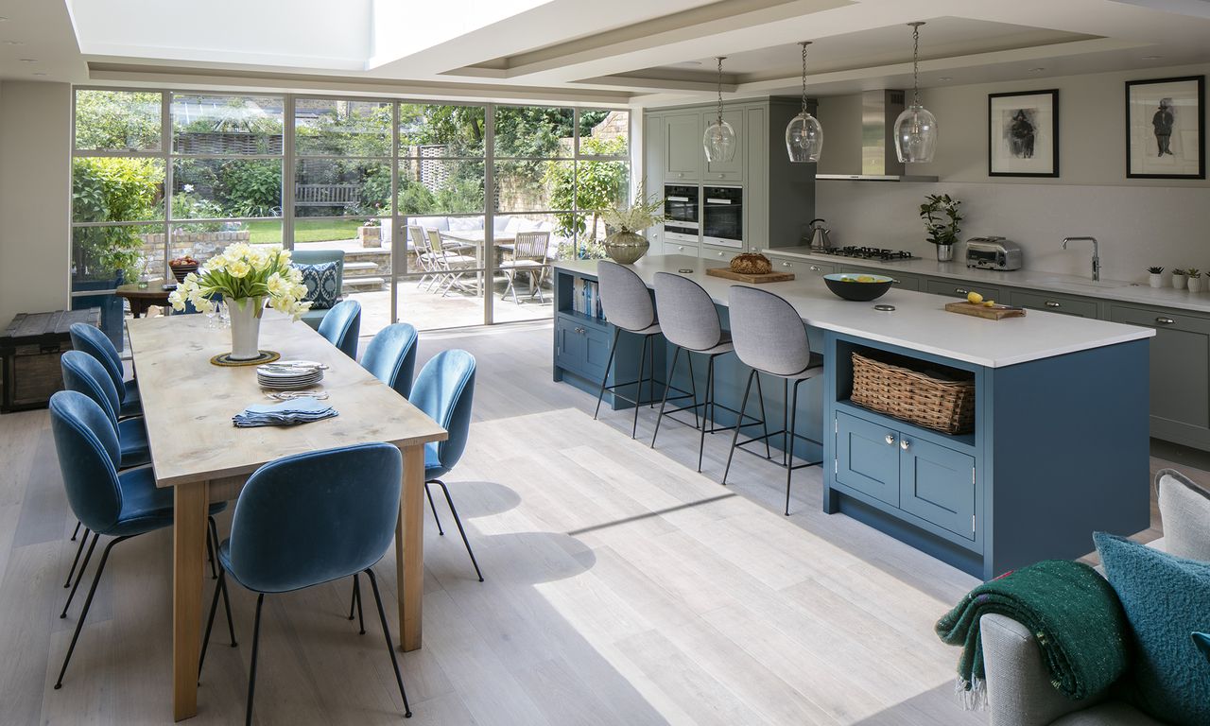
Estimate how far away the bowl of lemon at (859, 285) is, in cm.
464.8
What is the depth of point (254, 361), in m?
4.016
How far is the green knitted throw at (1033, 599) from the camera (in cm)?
183.1
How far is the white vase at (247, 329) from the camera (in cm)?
399.0
